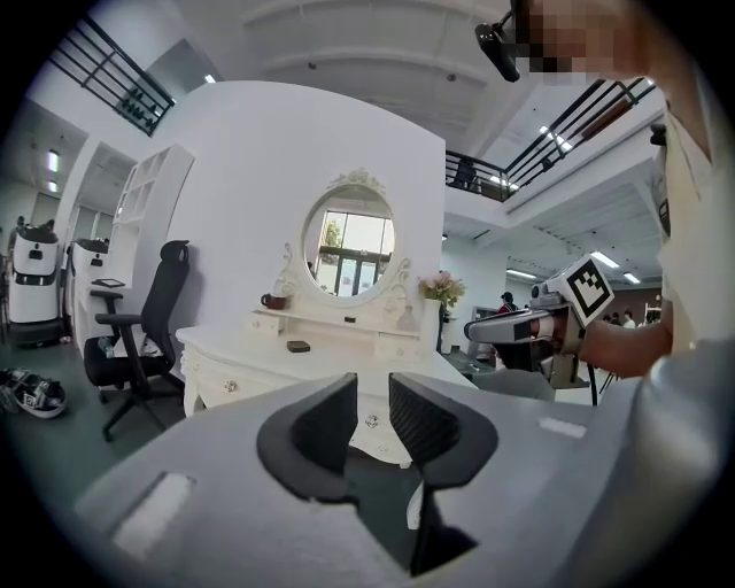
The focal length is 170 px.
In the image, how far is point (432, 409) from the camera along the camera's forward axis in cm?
6.7

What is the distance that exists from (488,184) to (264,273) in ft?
12.758

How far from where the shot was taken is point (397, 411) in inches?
3.79

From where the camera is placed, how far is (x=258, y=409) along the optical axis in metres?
0.059

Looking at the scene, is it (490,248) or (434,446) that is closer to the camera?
(434,446)

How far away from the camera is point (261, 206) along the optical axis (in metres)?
0.832

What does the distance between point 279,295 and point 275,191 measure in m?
0.606

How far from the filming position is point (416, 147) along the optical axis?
2.813 feet

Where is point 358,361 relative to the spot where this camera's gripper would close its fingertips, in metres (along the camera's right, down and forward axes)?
(-0.045, 0.181, 0.431)

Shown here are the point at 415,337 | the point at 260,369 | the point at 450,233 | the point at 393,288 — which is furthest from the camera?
the point at 450,233

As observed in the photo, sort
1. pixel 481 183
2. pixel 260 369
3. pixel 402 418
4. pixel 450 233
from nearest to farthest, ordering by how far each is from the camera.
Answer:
pixel 402 418, pixel 260 369, pixel 481 183, pixel 450 233

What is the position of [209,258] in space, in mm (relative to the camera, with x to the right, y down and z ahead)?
(-1008, -192, 853)

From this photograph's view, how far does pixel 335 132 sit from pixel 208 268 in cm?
115.2

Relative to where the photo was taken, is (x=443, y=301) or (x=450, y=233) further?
(x=450, y=233)

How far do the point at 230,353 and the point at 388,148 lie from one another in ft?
3.935

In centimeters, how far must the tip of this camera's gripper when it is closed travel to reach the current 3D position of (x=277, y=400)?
6.6

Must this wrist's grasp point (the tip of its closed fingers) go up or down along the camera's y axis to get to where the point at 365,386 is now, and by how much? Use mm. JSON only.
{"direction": "down", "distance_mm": 180}

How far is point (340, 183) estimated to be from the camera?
2.662ft

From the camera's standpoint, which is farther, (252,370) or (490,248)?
(490,248)

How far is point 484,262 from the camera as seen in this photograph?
12.315 feet

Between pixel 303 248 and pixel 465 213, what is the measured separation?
2.716 metres

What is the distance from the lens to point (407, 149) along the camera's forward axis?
0.849m

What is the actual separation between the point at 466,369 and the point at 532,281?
3597mm

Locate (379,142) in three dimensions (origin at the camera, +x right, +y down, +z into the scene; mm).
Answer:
(54, -856, 837)

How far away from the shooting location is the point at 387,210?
845mm

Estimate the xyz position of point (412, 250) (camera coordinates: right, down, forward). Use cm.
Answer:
(21.0, -19.1, 83.2)

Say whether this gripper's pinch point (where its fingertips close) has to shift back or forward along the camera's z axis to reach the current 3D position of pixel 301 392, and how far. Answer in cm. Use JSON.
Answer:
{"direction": "back", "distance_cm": 3.0}
